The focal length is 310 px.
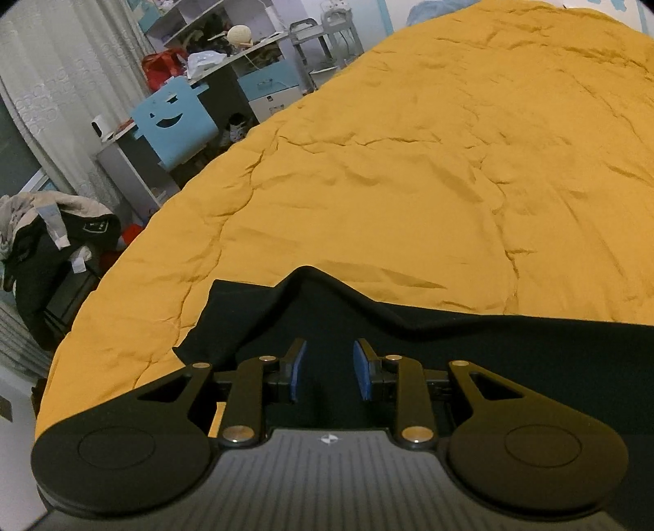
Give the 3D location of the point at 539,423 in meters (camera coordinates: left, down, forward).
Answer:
(-0.052, 0.037, 0.054)

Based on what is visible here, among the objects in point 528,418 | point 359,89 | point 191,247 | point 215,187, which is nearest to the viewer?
point 528,418

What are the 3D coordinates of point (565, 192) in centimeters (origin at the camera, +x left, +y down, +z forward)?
(-30.0, -9.9, 29.2)

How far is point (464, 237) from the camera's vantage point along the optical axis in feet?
1.020

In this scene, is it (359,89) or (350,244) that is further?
(359,89)

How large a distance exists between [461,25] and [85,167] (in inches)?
98.11

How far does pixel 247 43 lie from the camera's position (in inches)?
56.23

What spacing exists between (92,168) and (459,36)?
96.35 inches

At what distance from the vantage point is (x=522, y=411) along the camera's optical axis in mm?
61

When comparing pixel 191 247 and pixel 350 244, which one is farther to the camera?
pixel 191 247

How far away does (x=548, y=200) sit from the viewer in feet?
0.973

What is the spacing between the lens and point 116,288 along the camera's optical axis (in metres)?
0.424

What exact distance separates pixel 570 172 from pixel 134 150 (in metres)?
2.293

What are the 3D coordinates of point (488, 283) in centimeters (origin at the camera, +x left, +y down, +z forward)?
(-15.4, 1.2, 26.6)

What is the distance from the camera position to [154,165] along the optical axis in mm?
2032

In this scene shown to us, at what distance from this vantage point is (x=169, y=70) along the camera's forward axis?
1771mm

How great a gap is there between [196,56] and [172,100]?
626mm

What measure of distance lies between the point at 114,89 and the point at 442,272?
268.7 cm

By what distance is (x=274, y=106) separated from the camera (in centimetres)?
182.1

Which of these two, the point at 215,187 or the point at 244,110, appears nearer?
the point at 215,187

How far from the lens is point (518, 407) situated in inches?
2.47

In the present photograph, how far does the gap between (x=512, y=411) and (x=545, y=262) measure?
262mm

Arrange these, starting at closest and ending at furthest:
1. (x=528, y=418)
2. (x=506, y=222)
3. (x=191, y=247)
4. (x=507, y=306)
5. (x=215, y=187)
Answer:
(x=528, y=418) → (x=507, y=306) → (x=506, y=222) → (x=191, y=247) → (x=215, y=187)
